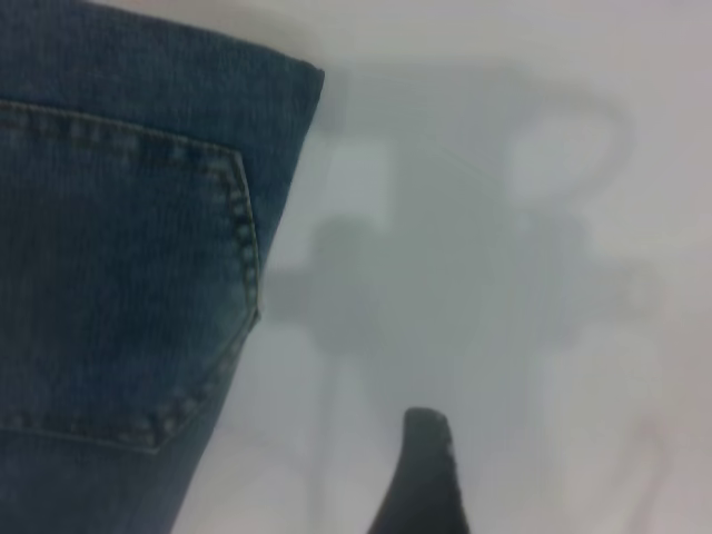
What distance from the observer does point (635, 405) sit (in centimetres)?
30.9

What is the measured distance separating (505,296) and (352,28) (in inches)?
4.99

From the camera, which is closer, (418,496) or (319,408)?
(418,496)

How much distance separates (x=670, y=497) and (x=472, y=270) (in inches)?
5.82

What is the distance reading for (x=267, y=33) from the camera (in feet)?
0.841

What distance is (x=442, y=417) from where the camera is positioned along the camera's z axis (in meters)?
0.298

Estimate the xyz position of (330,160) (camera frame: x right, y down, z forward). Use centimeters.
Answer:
(-0.8, -4.5, 26.9)

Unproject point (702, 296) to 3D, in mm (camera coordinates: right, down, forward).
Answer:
(155, 11, 301)

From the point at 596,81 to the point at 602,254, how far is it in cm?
7.2

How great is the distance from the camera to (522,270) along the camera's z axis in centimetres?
29.0

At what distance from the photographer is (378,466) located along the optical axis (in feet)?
0.968

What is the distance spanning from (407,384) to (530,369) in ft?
0.182

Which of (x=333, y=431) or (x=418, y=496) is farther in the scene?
(x=333, y=431)

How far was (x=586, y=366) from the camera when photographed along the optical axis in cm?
30.3

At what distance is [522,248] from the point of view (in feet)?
0.945

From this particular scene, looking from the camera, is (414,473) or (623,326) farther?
(623,326)

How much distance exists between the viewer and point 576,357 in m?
0.302
